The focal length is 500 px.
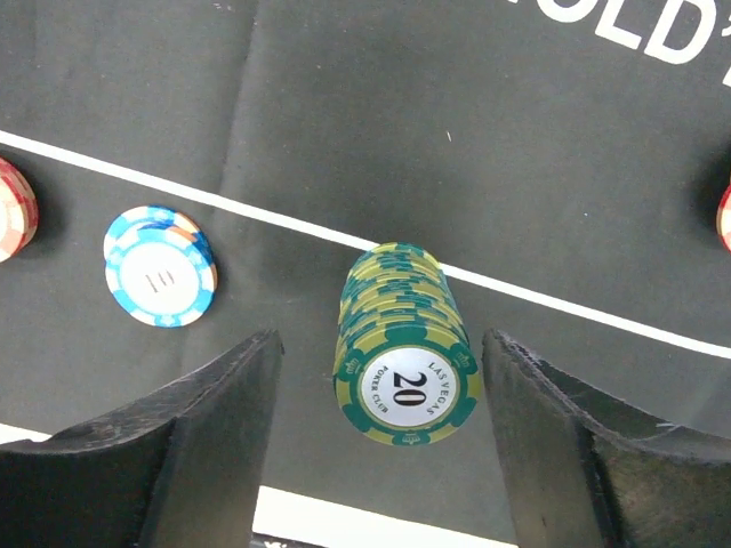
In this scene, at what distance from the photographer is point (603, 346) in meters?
0.20

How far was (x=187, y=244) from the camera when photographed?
0.598 feet

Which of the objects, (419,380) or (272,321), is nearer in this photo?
(419,380)

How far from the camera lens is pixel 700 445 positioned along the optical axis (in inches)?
2.60

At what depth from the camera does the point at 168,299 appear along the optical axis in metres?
0.19

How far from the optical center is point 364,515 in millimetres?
243

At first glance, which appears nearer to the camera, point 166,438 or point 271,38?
point 166,438

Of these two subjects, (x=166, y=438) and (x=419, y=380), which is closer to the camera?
(x=166, y=438)

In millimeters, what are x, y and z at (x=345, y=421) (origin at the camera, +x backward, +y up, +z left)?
(-222, -66, 9)

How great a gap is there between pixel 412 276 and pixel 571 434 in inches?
3.38

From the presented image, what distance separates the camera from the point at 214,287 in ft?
0.62

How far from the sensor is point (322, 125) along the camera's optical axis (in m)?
0.17

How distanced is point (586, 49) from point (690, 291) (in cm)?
10.5

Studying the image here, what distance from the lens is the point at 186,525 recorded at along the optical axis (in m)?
0.08

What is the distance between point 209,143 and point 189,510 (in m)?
0.13

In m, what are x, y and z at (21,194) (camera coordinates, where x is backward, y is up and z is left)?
(-0.174, 0.027, 0.118)

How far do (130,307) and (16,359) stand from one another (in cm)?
6.7
